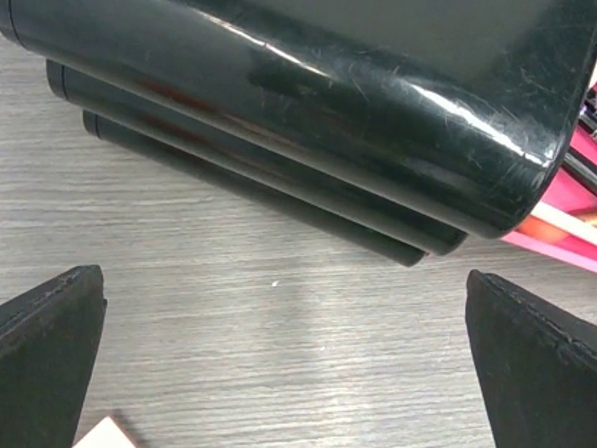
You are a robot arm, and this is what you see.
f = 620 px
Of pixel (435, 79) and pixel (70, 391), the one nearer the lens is pixel (70, 391).
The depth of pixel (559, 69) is 18.9 cm.
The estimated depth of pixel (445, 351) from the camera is 35.9 cm.
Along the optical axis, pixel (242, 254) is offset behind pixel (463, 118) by 17.1 cm.
